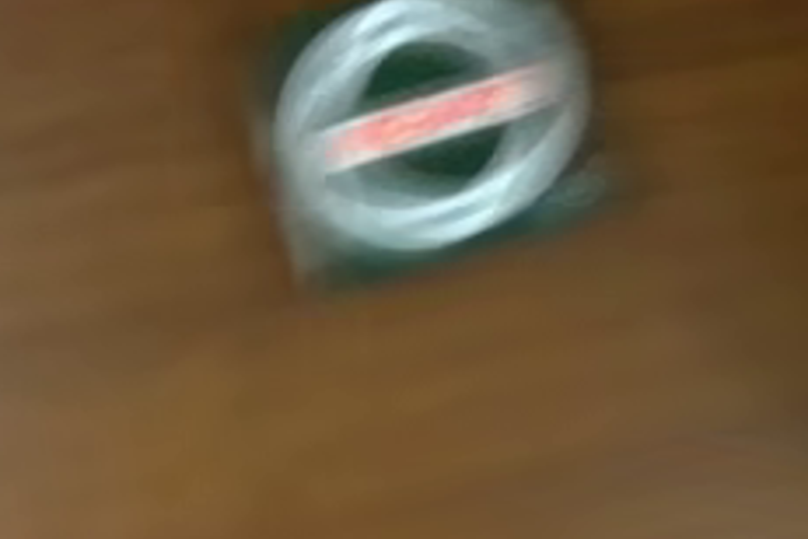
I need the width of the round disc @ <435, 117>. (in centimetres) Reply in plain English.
roughly 5.7 centimeters
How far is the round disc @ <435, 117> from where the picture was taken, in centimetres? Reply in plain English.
Maybe 25.6 centimeters.
